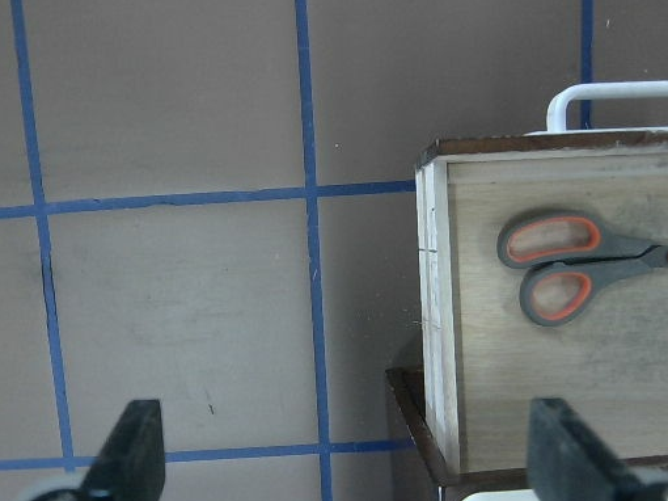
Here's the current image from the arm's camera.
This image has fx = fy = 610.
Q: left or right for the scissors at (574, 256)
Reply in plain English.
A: With the gripper as reference, the scissors at (574, 256) sits to the right.
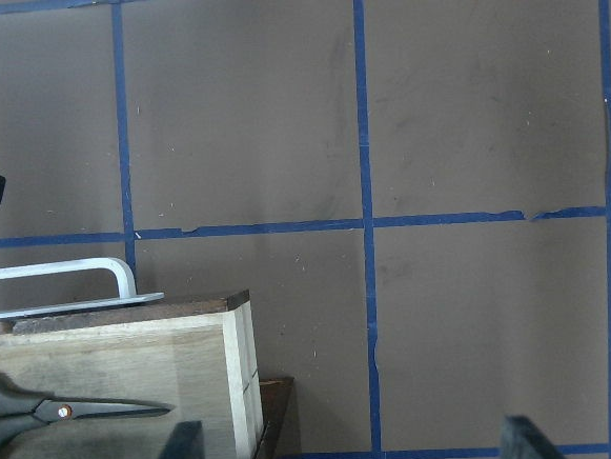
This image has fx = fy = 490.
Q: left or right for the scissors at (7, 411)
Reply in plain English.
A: With the gripper as reference, the scissors at (7, 411) sits to the left.
